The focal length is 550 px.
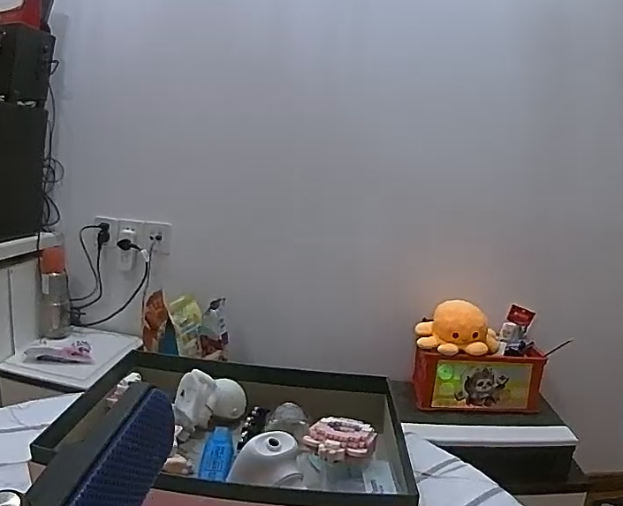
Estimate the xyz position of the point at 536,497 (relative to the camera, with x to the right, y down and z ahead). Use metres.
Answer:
(0.528, 0.607, 1.154)

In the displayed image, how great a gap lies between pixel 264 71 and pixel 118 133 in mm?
467

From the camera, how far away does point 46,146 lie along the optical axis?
152.6 centimetres

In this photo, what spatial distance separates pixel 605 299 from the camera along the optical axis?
147.5 cm

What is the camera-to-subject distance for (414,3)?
141.3 centimetres

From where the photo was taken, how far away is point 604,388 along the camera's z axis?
1.507 m

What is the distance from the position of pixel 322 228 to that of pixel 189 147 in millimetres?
443

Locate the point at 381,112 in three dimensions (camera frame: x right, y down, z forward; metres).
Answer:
(0.187, -0.387, 1.460)

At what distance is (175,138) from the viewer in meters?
1.507

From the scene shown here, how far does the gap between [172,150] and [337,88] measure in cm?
49.7

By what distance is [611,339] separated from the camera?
1487mm

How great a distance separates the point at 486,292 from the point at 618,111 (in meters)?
0.685

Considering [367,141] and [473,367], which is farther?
[367,141]

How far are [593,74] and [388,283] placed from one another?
87.4 cm

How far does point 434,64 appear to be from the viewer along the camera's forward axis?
143.1 centimetres

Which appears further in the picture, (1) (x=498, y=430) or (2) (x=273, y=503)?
(1) (x=498, y=430)

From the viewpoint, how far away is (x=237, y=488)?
1.085 feet

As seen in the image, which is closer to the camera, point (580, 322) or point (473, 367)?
point (473, 367)

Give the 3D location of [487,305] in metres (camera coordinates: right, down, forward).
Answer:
(0.500, 0.152, 1.502)

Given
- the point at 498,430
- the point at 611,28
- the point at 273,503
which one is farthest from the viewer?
the point at 611,28

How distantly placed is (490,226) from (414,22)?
2.036 feet

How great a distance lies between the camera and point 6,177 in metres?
1.303

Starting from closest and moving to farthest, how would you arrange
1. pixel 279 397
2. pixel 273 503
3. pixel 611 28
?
1. pixel 273 503
2. pixel 279 397
3. pixel 611 28
